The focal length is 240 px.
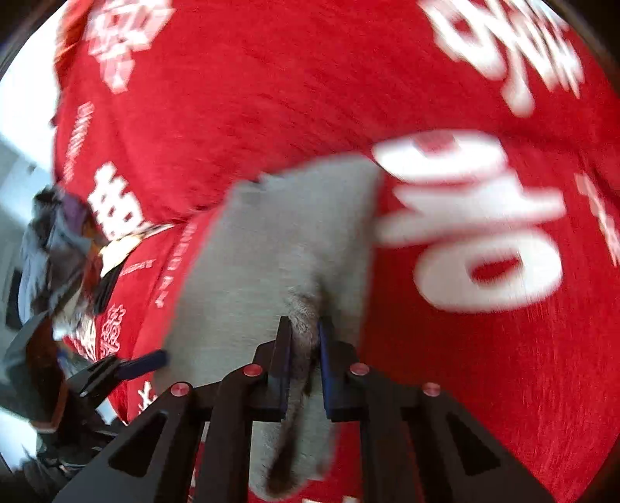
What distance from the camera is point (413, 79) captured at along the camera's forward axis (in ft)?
0.450

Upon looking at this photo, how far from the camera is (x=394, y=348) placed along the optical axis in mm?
132

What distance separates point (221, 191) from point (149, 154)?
15.4 cm

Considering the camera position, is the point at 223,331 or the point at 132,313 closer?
the point at 223,331

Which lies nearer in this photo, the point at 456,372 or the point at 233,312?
the point at 456,372

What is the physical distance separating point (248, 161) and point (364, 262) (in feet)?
0.663

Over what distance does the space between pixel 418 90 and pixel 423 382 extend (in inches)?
8.63

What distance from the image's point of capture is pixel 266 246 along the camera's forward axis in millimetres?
210

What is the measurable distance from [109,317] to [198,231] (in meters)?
0.444

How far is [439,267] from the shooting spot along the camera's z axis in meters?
0.142

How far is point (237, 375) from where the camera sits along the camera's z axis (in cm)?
7.6

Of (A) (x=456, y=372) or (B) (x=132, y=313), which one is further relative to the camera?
(B) (x=132, y=313)

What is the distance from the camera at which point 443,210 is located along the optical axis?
16.1 centimetres

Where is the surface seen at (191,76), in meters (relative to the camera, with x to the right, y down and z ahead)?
(-0.126, -0.209, 0.181)

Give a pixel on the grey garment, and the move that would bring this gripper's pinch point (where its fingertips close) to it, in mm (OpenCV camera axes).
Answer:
[271,248], offset (-30, -50, 77)

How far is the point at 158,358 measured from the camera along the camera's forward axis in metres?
0.184

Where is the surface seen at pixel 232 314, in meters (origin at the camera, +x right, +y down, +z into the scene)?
(-0.057, 0.040, 0.181)

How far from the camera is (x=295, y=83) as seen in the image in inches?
6.72
